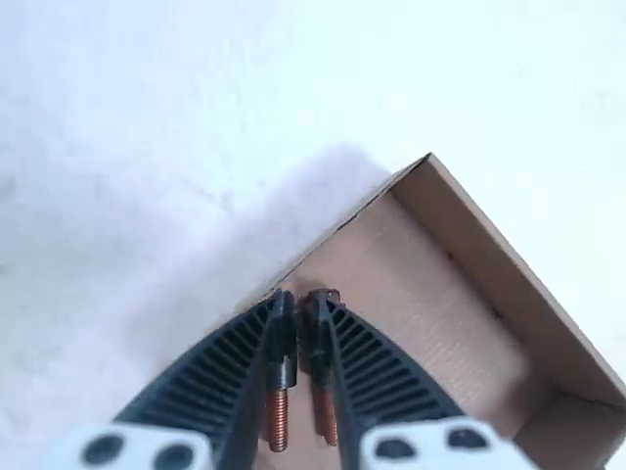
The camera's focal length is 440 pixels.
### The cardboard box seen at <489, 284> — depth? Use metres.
The distance between the camera and the cardboard box seen at <489, 284> comes out to 0.221 metres.

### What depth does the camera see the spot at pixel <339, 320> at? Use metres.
The distance from the camera to the spot at pixel <339, 320> is 0.122 metres.

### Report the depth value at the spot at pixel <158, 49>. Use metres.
The photo places the spot at pixel <158, 49> at a depth of 0.213 metres.

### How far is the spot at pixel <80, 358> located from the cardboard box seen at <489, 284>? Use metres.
The actual distance between the spot at pixel <80, 358> and the cardboard box seen at <489, 284> is close to 0.198 metres.

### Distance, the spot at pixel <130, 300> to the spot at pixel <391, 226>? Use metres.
Going straight from the spot at pixel <130, 300> to the spot at pixel <391, 226> covers 0.133 metres.

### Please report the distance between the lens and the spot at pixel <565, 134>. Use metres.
The camera sees the spot at pixel <565, 134> at a depth of 0.248 metres.

